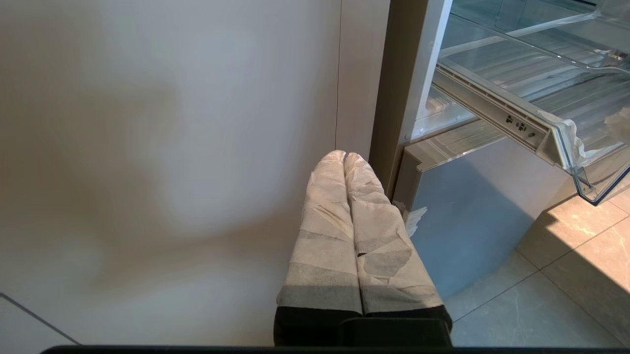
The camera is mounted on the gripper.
Say which is nearer to the lens: the point at (282, 228) or the point at (45, 66).

the point at (45, 66)

Say which is nearer to the lens: the point at (613, 16) or the point at (183, 68).

the point at (183, 68)

Straight-line distance, the point at (105, 227) to the point at (45, 66)? Roughly is fine.

20 centimetres

